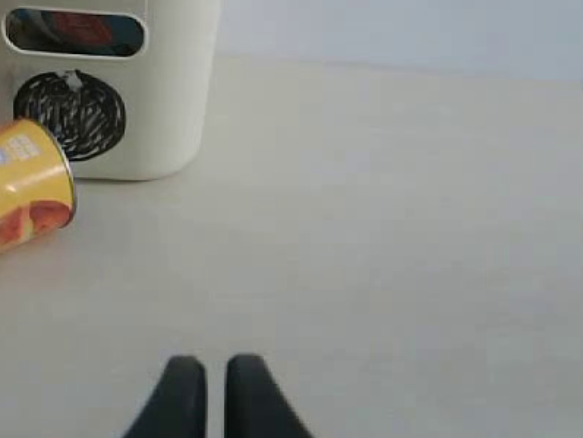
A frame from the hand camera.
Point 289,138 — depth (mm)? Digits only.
552
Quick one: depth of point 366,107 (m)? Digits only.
0.610
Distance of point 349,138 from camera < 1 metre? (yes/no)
yes
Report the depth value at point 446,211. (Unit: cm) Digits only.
49.7
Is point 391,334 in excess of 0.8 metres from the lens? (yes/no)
no
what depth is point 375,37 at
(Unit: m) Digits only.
0.658
